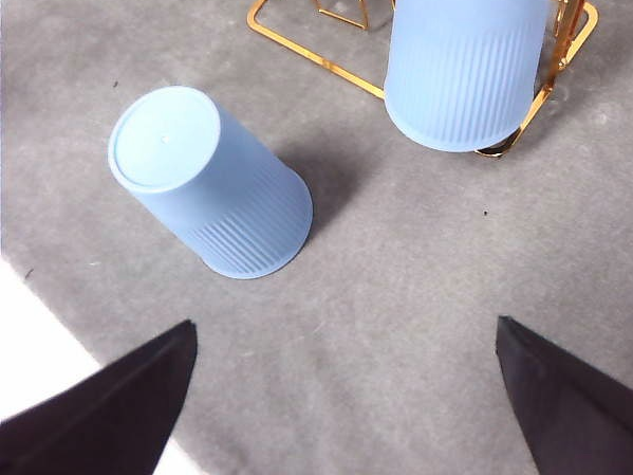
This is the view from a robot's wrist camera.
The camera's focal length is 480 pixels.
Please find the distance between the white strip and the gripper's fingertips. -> ~280 millimetres.
